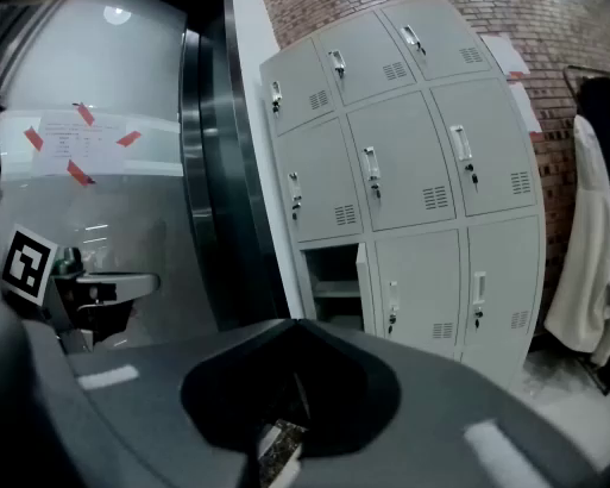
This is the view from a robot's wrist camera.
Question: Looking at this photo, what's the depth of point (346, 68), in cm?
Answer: Around 46.4 centimeters.

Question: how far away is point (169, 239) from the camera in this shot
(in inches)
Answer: Around 20.2 inches.

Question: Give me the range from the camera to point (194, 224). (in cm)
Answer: Around 58.2 centimeters.

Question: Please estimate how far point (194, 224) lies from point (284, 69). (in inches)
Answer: Around 29.0 inches.

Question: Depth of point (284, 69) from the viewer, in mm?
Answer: Around 562 millimeters.

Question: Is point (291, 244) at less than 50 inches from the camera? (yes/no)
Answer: Yes.

